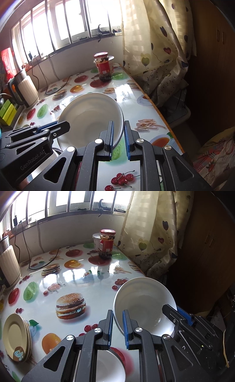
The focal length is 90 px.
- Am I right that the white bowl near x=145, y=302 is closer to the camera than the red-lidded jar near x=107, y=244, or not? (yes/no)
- yes
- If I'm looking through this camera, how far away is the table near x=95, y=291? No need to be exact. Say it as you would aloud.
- twenty-eight centimetres
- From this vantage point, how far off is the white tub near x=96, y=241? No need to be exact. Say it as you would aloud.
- forty centimetres
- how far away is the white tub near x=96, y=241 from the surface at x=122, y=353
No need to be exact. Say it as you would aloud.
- forty-seven centimetres
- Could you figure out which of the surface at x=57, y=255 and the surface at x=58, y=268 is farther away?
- the surface at x=57, y=255
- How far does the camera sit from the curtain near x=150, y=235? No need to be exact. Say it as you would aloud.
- forty-three centimetres
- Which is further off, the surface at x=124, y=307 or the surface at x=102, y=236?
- the surface at x=102, y=236
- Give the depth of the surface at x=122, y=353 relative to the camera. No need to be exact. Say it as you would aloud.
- eighteen centimetres
